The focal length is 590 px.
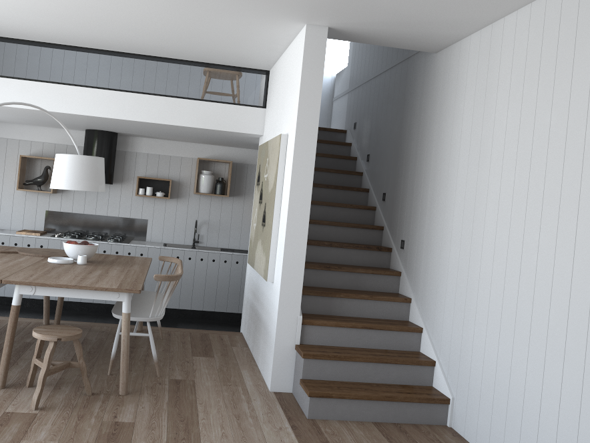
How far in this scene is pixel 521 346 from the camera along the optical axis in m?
3.57

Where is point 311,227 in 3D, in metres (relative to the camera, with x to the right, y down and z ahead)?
(0.16, 0.06, 5.75)

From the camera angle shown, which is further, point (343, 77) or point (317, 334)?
point (343, 77)

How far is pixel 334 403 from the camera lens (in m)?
4.15

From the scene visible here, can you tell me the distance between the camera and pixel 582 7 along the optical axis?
3265mm

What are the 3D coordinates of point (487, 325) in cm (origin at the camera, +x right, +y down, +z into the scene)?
(124, 67, 394)

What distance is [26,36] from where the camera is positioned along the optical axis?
559 cm

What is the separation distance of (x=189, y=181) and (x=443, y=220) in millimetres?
4244

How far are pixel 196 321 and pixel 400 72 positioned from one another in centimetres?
389

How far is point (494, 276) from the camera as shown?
3902 millimetres

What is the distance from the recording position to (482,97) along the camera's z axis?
13.9ft

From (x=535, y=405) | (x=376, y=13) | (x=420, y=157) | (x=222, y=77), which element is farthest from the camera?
(x=222, y=77)

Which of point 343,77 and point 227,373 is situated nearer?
point 227,373

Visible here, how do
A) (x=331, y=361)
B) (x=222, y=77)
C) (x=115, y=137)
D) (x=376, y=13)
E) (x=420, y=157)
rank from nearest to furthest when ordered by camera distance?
1. (x=376, y=13)
2. (x=331, y=361)
3. (x=420, y=157)
4. (x=222, y=77)
5. (x=115, y=137)

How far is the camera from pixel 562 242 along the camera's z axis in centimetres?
328

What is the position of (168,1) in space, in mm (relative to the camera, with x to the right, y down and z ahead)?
(-934, -1616, 4223)

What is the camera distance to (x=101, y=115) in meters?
5.91

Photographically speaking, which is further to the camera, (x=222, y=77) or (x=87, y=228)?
(x=87, y=228)

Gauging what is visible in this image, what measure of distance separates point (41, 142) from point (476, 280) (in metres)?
5.92

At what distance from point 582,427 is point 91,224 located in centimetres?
635

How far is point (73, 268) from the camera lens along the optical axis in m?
4.77

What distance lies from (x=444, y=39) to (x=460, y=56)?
19 cm

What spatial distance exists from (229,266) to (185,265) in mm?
565
